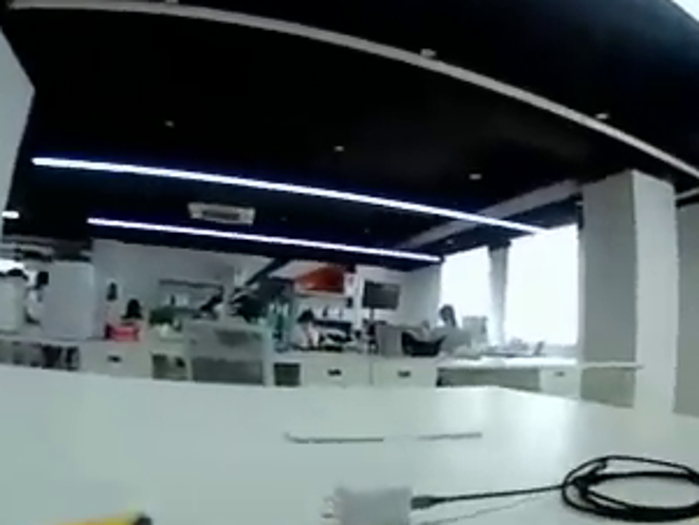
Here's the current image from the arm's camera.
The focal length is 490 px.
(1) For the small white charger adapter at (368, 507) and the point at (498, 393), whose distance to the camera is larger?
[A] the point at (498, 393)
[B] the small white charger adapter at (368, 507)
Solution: A
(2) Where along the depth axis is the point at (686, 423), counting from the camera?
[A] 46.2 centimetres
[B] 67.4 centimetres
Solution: B
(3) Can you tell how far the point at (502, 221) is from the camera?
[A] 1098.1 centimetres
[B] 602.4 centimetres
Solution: B
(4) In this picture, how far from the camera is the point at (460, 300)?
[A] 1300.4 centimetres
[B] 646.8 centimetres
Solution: B
